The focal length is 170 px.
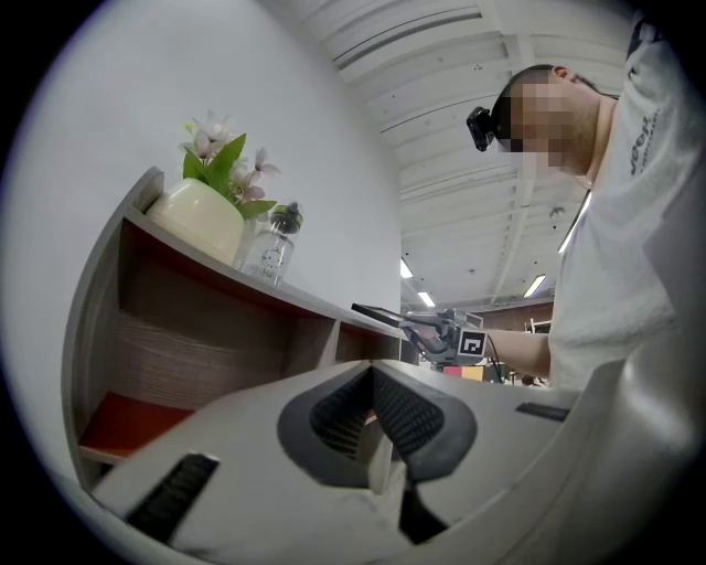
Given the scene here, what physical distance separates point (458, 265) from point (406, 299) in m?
2.242

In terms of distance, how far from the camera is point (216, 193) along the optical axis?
14.8cm

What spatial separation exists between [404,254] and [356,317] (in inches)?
102.77

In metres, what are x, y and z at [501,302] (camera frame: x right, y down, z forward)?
(4.323, 0.692, 4.142)

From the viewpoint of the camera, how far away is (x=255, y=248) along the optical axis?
0.755ft

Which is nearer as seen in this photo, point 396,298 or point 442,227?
point 396,298

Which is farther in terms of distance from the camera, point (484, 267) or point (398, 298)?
point (484, 267)

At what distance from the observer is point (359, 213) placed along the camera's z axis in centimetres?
66.5

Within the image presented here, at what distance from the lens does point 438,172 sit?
1454 mm

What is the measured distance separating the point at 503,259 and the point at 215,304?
12.360 feet

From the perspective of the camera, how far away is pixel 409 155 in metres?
1.343

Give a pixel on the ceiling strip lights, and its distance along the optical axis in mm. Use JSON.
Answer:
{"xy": [425, 299], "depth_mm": 4127}

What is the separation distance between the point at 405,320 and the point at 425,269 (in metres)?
3.263

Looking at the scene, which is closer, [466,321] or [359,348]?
[466,321]

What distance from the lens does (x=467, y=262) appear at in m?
2.855

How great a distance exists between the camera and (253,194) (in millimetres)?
219

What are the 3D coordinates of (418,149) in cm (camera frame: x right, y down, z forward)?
(55.4, -122.3, 127.1)

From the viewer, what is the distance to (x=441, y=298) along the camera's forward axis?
188.93 inches
